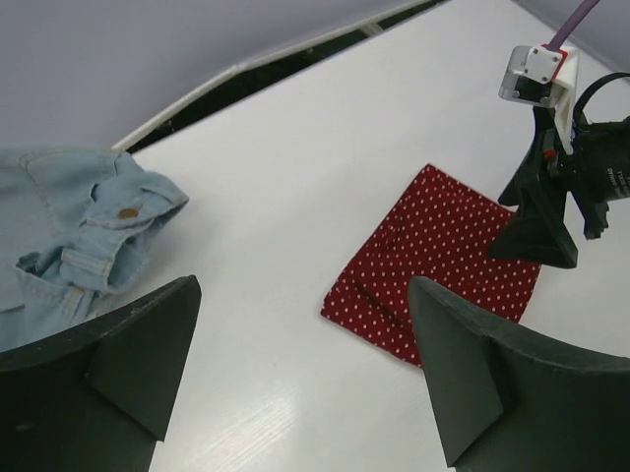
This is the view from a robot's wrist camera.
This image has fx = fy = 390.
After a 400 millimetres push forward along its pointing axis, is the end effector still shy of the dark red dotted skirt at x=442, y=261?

No.

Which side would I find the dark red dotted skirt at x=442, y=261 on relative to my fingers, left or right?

right

